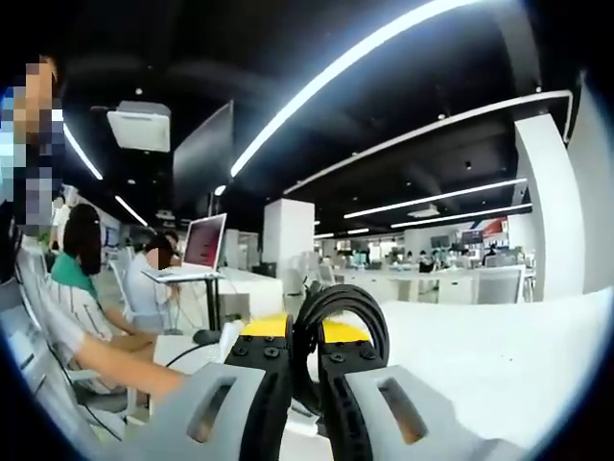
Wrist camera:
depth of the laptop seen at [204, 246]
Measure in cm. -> 81.3 cm
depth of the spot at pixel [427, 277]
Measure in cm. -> 211.0 cm
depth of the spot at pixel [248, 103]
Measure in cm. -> 214.8 cm
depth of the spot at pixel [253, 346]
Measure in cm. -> 7.7 cm
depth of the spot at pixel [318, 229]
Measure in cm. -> 559.0 cm
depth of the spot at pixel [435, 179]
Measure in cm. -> 353.5 cm
